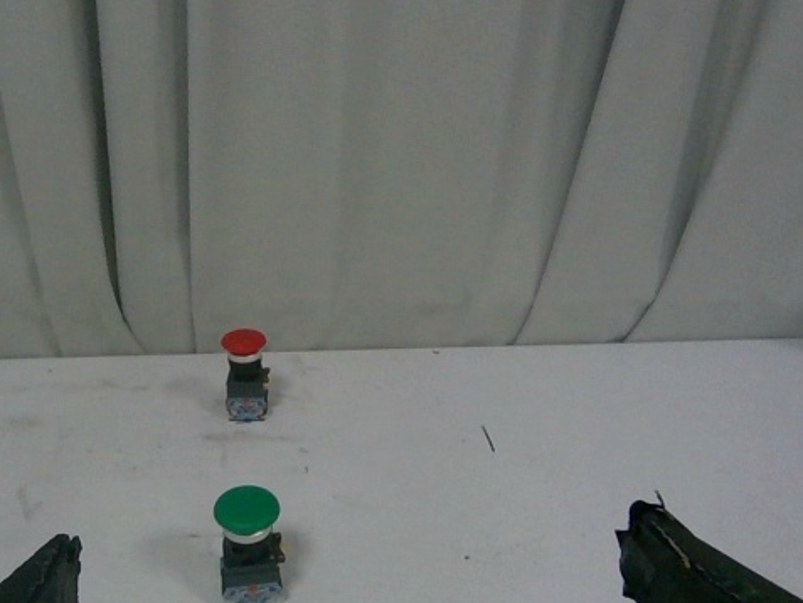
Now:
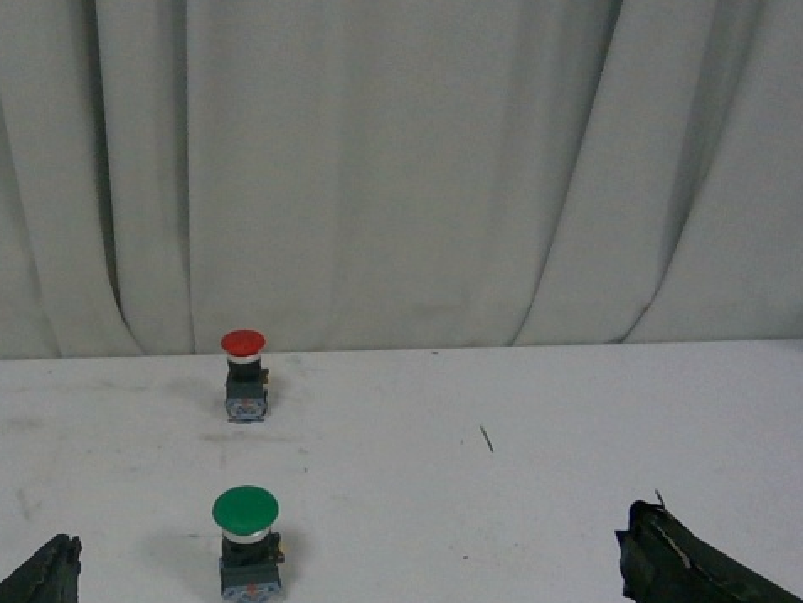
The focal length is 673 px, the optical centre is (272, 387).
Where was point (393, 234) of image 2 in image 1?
[394, 234]
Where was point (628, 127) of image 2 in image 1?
[630, 126]
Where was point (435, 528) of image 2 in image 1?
[436, 527]
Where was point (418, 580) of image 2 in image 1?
[419, 580]
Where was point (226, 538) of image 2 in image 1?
[227, 538]
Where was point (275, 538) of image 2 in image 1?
[276, 538]
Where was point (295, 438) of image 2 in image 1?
[296, 438]
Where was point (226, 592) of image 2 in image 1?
[227, 592]
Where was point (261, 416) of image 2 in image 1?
[262, 416]
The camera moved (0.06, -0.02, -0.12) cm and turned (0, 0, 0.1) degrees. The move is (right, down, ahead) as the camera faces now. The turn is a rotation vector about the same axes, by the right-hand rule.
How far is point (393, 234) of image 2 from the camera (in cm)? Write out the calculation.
Match in image 1: (394, 234)
Lens distortion: small
Without the rotation = (394, 234) rotated by (0, 0, -0.1) degrees = (394, 234)
Disparity in x = 394 - 393 = 1 px, too small to triangulate
Estimated depth ≈ 61.9 cm
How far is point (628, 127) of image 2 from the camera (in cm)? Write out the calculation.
Match in image 1: (630, 126)
Lens distortion: small
Without the rotation = (630, 126) rotated by (0, 0, -0.1) degrees = (630, 125)
Disparity in x = 630 - 628 = 2 px, too small to triangulate
Estimated depth ≈ 54.6 cm
